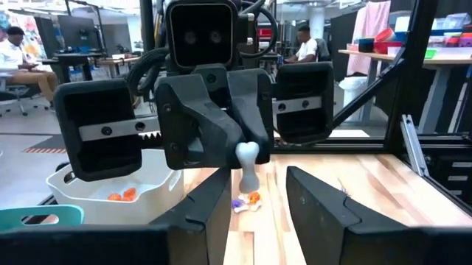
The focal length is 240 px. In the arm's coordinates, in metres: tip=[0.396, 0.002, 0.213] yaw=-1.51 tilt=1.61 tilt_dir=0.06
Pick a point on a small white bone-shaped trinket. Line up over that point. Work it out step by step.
Small white bone-shaped trinket: at (248, 165)
Going straight down, the gripper lands at: (260, 176)
Error right in the image ≈ -0.006 m
Error up in the image ≈ -0.011 m, after correcting for the viewing angle (in raw pixels, the point is above the landing spot)
Image right, in the arm's axes = (cos(yaw), sin(yaw)) = (cos(-1.51), sin(-1.51)) = (0.061, -0.998)
Image up, in the arm's axes = (-sin(yaw), cos(yaw)) = (0.998, 0.061)
Move = error right * image right + error up * image up = -0.006 * (0.061, -0.998) + (-0.011) * (0.998, 0.061) = (-0.011, 0.005) m
New position = tip + move = (0.396, 0.002) + (-0.011, 0.005) = (0.385, 0.007) m
Distance to move = sqrt((-0.011)^2 + 0.005^2) = 0.012 m
Lined up before the move (within 0.02 m)? 0.012 < 0.02, so yes
